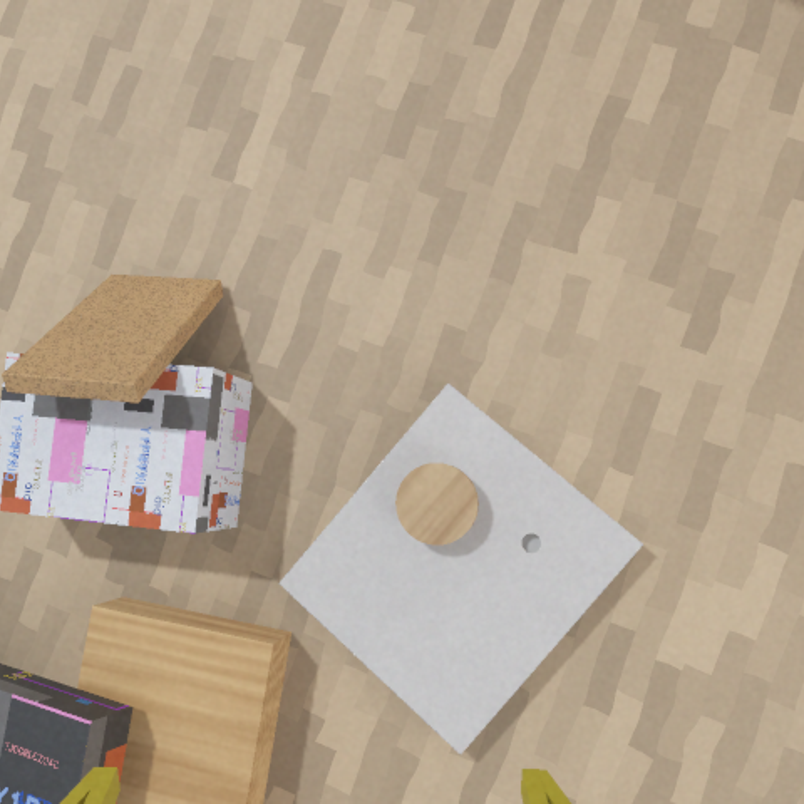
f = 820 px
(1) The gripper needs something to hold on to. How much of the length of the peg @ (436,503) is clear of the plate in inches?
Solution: 0.4 in
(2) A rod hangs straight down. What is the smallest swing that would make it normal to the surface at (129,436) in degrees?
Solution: 0°
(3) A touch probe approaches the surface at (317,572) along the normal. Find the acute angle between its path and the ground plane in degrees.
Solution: 90°
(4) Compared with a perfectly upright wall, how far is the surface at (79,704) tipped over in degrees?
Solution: 0°
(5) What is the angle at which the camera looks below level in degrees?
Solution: 80°
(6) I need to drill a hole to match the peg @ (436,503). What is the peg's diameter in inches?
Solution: 1.2 in
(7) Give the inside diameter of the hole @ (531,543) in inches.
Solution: 0.3 in
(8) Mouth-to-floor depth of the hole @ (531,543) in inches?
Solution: 0.2 in
